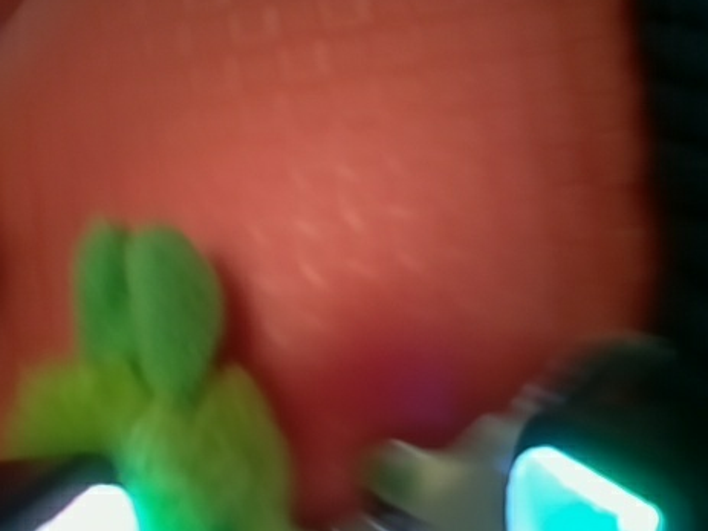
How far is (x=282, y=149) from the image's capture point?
101mm

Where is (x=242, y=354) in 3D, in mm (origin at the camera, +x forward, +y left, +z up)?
(96, 21, -17)

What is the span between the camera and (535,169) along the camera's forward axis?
0.100 m

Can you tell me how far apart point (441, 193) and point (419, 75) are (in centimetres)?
2.4

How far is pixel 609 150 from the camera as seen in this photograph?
0.100m

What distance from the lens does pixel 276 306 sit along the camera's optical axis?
0.097m

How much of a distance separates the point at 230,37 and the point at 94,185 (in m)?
0.041

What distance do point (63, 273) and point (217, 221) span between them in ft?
0.106

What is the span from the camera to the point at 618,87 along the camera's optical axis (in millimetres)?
102

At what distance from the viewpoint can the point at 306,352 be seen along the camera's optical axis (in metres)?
0.096

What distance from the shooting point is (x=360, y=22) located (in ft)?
0.342

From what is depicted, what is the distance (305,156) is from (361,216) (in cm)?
1.6

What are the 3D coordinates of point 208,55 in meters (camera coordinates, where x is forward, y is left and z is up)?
(0.103, 0.029, 0.043)

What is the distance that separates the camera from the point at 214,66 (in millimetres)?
103

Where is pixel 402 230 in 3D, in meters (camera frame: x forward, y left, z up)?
(0.099, -0.009, 0.007)

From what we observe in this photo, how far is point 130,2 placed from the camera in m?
0.104

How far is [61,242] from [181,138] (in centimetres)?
3.2

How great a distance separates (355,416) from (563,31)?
8.7 centimetres
